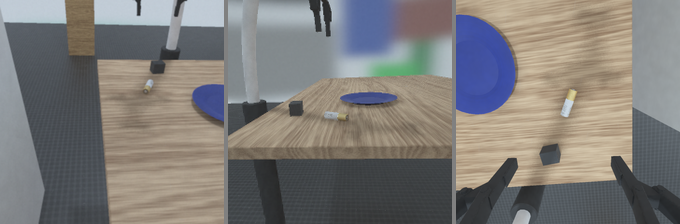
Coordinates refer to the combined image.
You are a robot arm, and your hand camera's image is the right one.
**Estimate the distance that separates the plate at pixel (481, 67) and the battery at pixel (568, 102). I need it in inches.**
~9.2 in

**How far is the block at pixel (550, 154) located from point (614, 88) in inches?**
The distance is about 9.2 in.

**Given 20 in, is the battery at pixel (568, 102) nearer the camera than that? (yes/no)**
yes

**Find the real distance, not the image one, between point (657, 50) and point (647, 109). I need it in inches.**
They're about 15.0 in apart.

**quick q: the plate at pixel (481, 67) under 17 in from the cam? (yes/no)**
yes

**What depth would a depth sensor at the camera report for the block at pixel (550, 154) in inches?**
Close to 13.8 in.

